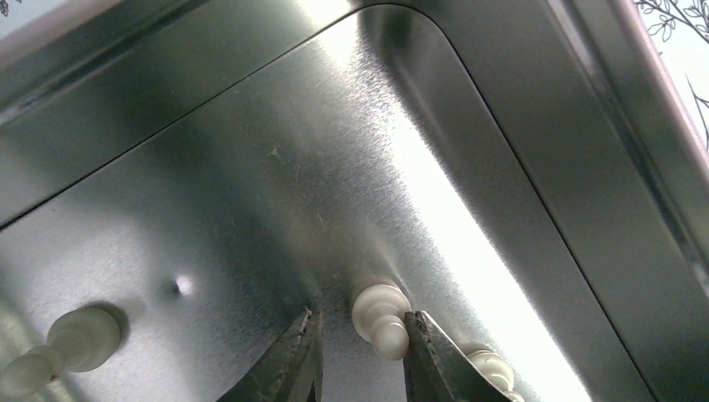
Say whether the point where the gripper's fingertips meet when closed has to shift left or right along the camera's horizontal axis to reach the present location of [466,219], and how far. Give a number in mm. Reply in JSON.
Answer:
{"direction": "right", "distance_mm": 30}

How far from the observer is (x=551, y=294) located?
0.107 m

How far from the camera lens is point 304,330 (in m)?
0.079

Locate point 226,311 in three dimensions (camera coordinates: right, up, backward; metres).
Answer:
(-0.036, -0.031, -0.100)

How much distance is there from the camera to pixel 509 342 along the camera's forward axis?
0.351ft

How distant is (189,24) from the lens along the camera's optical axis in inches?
3.72

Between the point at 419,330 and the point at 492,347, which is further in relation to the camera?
the point at 492,347

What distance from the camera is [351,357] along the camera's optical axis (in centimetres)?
10.3

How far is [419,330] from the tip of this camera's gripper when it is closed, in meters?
0.022

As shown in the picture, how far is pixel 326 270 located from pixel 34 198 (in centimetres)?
8.0

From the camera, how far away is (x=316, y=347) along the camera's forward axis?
0.287 feet

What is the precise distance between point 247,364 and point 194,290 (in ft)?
0.085

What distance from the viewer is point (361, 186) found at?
0.101m

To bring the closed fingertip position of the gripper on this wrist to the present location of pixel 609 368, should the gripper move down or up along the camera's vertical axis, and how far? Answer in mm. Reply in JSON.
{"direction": "down", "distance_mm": 17}

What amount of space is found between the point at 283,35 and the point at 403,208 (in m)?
0.057

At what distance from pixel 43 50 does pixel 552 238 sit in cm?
14.7

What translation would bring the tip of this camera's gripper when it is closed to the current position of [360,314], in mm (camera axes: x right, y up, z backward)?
(-1, 4, -1)

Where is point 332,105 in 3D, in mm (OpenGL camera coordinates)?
(-6, 26, -99)

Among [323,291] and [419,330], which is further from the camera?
[323,291]

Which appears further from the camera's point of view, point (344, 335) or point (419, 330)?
point (344, 335)

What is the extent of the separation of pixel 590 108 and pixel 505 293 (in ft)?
0.191

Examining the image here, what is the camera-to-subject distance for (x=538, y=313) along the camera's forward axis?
0.107 metres

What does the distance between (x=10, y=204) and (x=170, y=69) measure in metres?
0.056

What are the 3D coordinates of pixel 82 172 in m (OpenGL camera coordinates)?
(-0.072, 0.007, -0.095)

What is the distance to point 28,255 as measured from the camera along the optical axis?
0.095 m
